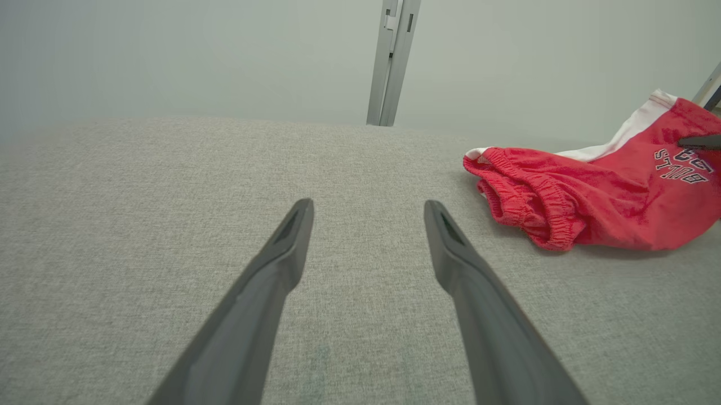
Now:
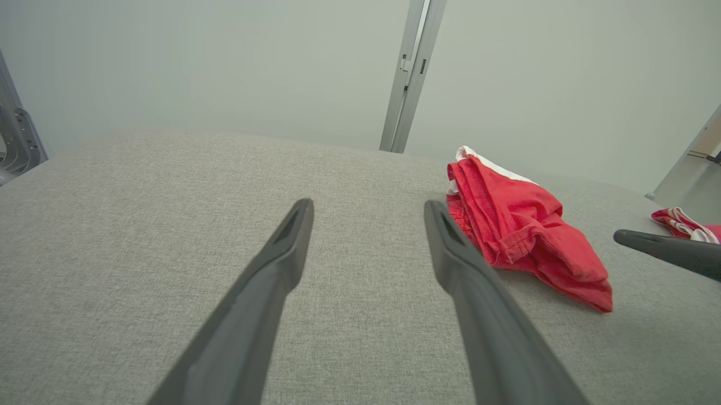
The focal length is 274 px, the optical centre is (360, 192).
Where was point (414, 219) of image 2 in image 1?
[419, 211]
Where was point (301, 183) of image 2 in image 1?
[272, 175]
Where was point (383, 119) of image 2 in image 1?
[368, 88]
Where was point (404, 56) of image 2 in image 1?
[388, 11]
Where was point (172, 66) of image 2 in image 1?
[116, 42]
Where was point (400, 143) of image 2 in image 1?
[389, 114]
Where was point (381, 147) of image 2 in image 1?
[368, 121]
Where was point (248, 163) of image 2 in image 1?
[203, 154]
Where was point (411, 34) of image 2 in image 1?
out of view
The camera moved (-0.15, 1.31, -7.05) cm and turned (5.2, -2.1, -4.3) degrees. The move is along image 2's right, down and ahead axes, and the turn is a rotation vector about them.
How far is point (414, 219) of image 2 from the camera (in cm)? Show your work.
Match in image 1: (419, 211)
Lens distortion: small
Without the rotation = (419, 211) rotated by (-5.2, 2.1, 4.3) degrees = (428, 241)
Disparity in y = 241 − 219 = 22 px
Pixels from centre = 241 − 192 = 49 px
Depth = (focal length × move down − pixels from centre × move ahead) ÷ disparity = (274 × 1.31 − 49 × (-7.05)) ÷ 22 = (358.94 − (-345.45)) ÷ 22 = 704.39 ÷ 22 = 32.0 cm
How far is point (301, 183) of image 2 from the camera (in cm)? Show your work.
Match in image 1: (272, 175)
Lens distortion: small
Without the rotation = (272, 175) rotated by (-5.2, 2.1, 4.3) degrees = (284, 194)
Disparity in x = 284 − 301 = -17 px
Pixels from centre = 284 − 360 = -76 px
Depth = (focal length × move right − pixels from centre × move ahead) ÷ disparity = (274 × (-0.15) − (-76) × (-7.05)) ÷ (-17) = (-41.1 − 535.8) ÷ (-17) = -576.9 ÷ (-17) = 33.9 cm
